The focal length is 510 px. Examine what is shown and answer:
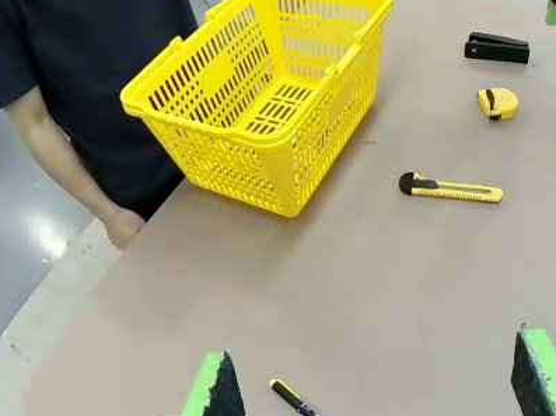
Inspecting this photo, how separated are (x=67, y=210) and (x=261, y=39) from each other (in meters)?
1.597

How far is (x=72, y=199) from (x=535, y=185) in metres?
1.982

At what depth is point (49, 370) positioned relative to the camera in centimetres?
61.9

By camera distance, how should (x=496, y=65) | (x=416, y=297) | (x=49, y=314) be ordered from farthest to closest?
(x=49, y=314)
(x=496, y=65)
(x=416, y=297)

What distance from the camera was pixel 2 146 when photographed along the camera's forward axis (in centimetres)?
255.5

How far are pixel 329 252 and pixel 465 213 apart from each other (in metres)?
0.191

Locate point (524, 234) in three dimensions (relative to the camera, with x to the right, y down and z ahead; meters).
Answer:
(0.319, 0.036, 0.605)

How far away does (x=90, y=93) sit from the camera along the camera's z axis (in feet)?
2.487

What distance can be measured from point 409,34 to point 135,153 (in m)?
0.566

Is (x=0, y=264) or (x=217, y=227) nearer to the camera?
(x=217, y=227)

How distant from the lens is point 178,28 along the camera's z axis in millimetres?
839

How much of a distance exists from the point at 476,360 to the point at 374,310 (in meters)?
0.136

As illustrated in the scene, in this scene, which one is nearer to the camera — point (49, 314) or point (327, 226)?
point (327, 226)

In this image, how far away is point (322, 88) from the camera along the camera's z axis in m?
0.576

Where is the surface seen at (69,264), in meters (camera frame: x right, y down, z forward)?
(-0.832, 0.222, 1.895)

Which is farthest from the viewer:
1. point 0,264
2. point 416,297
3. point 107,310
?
point 0,264

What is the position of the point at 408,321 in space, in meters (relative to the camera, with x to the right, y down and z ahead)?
(0.150, 0.134, 0.568)

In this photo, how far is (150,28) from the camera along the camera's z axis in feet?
2.568

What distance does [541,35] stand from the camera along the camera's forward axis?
2.839 ft

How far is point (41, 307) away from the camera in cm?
178.7

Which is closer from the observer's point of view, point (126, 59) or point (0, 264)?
point (126, 59)

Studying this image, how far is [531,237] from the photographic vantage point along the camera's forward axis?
601 mm

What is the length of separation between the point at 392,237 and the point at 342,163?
153 millimetres
